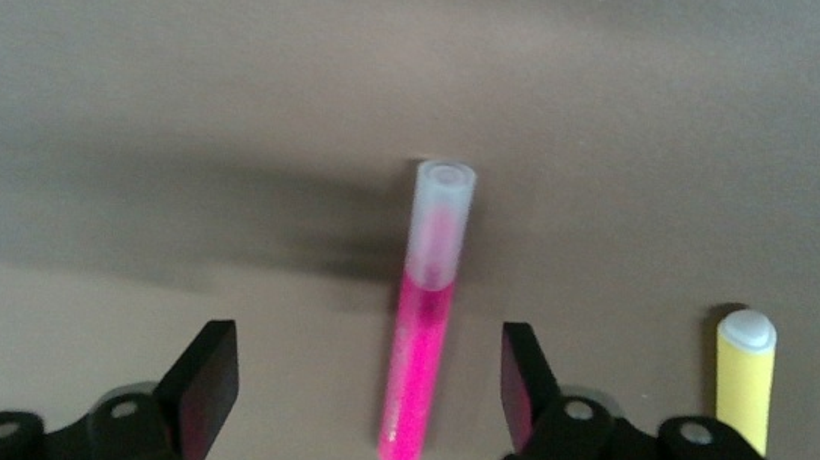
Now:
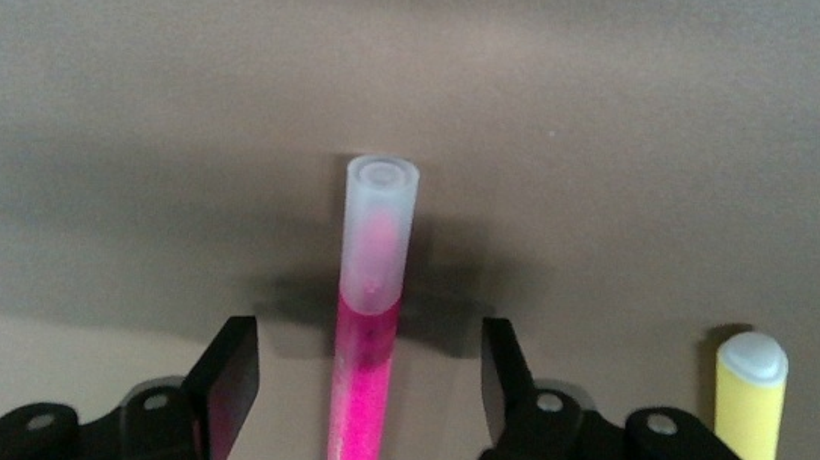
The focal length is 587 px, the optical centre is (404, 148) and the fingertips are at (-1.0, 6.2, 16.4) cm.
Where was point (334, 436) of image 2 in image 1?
[391, 398]
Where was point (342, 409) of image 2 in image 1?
[401, 373]
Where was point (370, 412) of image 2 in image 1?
[425, 376]
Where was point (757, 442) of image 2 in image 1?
[752, 403]
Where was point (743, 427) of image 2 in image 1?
[740, 390]
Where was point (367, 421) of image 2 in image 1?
[422, 383]
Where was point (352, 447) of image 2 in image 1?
[407, 409]
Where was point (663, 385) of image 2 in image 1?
[671, 356]
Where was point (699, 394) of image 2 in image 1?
[702, 363]
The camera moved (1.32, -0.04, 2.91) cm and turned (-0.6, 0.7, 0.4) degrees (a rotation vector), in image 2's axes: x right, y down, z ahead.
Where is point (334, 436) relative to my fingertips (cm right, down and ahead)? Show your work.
Match in image 1: (391, 398)
Lens distortion: small
Corrected for the turn = (391, 398) rotated by (0.6, -0.7, -0.4) degrees = (386, 391)
Shift in x = 386 - 334 = 52 px
Pixels from centre = 386 - 404 = -18 px
Depth = (focal length · move right - pixels from centre · move ahead) / shift = (587 · 1.32 - (-18) · 2.91) / 52 = (774.84 - (-52.38)) / 52 = 827.22 / 52 = 15.9 cm
Right of the camera = (x - centre x) · depth / focal length = (334 - 404) · 15.9 / 587 = -1.9 cm
Down from the camera = (y - centre y) · depth / focal length = (436 - 148) · 15.9 / 587 = 7.8 cm
From the fingertips = (right, down, depth) - fingertips = (-1.9, 7.8, 15.9) - (-1.0, 6.2, 16.4) = (-0.9, 1.6, -0.5) cm
Between the fingers? maybe
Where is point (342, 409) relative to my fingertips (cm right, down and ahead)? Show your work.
Match in image 1: (401, 373)
Lens distortion: small
Corrected for the turn = (401, 373) rotated by (0.6, -0.7, -0.4) degrees = (395, 366)
Shift in x = 395 - 342 = 53 px
Pixels from centre = 395 - 404 = -9 px
Depth = (focal length · move right - pixels from centre · move ahead) / shift = (587 · 1.32 - (-9) · 2.91) / 53 = (774.84 - (-26.19)) / 53 = 801.03 / 53 = 15.1 cm
Right of the camera = (x - centre x) · depth / focal length = (342 - 404) · 15.1 / 587 = -1.6 cm
Down from the camera = (y - centre y) · depth / focal length = (409 - 148) · 15.1 / 587 = 6.7 cm
From the fingertips = (right, down, depth) - fingertips = (-1.6, 6.7, 15.1) - (-1.0, 6.2, 16.4) = (-0.6, 0.5, -1.3) cm
Between the fingers? yes
